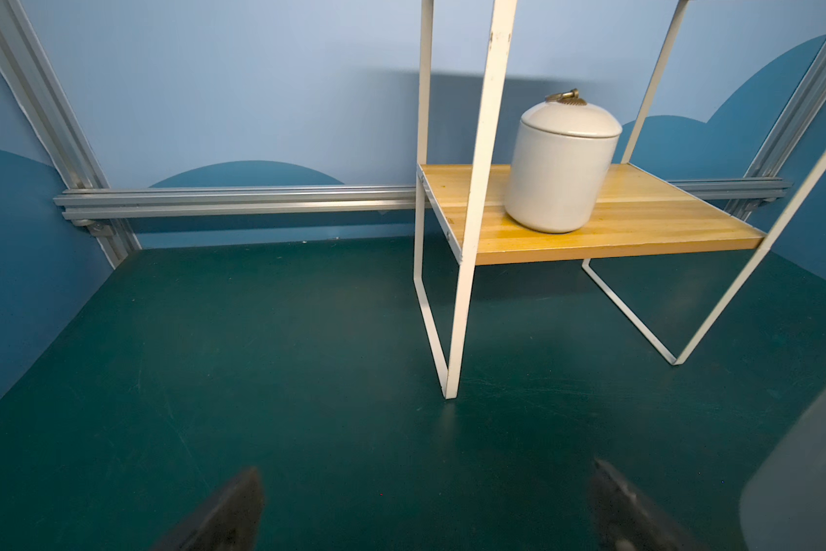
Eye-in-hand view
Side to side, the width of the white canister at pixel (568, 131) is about 70 millimetres.
